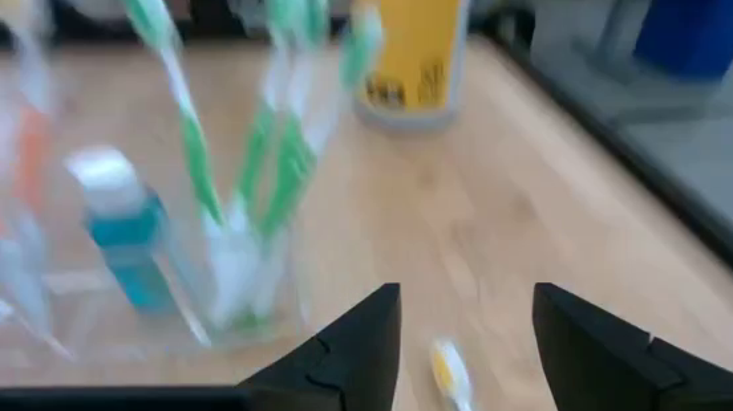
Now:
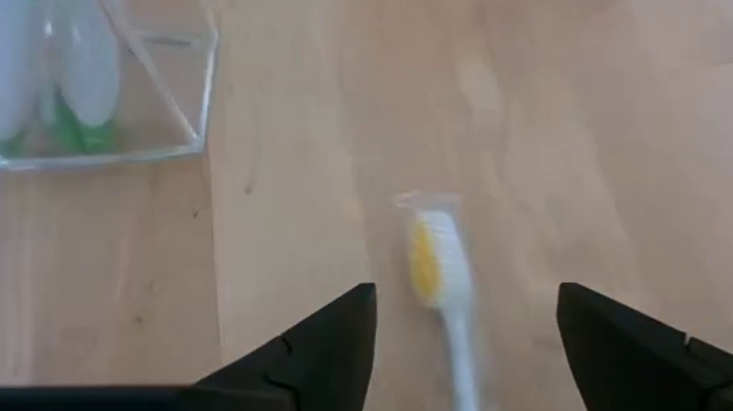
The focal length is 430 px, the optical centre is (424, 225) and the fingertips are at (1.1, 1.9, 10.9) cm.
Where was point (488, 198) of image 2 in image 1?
[475, 333]
